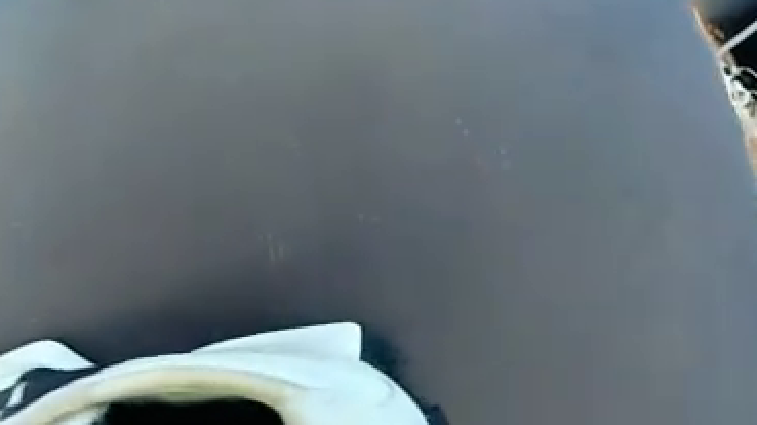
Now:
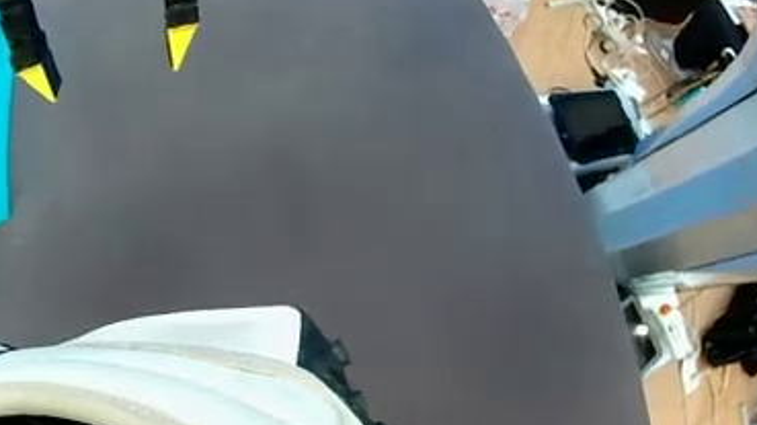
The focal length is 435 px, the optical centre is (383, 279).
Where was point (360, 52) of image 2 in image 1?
out of view
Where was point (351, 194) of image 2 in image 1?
[458, 232]
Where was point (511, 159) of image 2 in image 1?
[717, 241]
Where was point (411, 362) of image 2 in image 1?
out of view
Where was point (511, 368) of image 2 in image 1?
out of view
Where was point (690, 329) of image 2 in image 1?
out of view
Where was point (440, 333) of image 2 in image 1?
out of view
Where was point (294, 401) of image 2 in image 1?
moved
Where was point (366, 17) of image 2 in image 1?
out of view
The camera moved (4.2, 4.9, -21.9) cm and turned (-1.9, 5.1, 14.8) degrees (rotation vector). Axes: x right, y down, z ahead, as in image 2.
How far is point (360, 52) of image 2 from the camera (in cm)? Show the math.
Match in image 1: out of view, so can't triangulate
Estimated depth: about 45.0 cm
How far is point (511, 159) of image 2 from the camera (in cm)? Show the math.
Match in image 1: (717, 241)
Lens distortion: too large to triangulate
Estimated depth: about 45.8 cm
